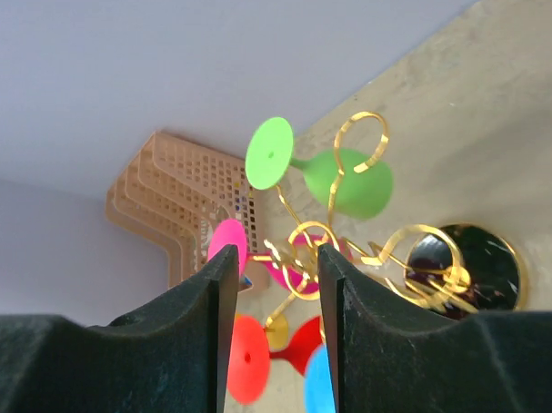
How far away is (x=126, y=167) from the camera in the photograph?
2.823ft

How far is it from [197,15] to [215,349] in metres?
0.575

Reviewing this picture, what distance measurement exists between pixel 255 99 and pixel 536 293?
0.567 metres

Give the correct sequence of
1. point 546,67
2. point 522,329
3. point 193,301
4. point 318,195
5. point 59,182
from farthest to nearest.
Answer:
point 59,182 > point 546,67 > point 318,195 > point 193,301 > point 522,329

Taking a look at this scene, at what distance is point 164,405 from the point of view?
0.063 metres

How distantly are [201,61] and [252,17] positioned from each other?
124mm

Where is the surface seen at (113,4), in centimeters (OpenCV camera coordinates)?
(-23.9, -29.7, 52.3)

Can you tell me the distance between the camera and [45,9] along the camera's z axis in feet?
1.708

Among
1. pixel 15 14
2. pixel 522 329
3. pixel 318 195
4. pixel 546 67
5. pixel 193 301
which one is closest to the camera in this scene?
pixel 522 329

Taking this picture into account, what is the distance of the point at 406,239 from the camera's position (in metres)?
0.562

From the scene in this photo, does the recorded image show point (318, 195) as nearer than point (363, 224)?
Yes

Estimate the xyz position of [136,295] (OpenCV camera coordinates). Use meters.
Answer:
(-0.380, 0.243, 0.972)

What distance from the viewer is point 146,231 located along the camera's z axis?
3.281 feet

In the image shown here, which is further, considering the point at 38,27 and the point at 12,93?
the point at 12,93

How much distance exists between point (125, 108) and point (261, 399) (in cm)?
66.1

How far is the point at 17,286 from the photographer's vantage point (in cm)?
80.8

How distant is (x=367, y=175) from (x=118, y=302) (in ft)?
2.612

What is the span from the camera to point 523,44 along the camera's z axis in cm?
48.3

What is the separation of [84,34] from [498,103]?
631mm

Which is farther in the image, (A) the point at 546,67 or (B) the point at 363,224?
(B) the point at 363,224

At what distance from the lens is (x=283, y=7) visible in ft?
1.795

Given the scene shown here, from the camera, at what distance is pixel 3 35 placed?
1.810 ft

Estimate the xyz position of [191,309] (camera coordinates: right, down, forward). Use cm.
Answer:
(-1.9, 2.3, 7.9)
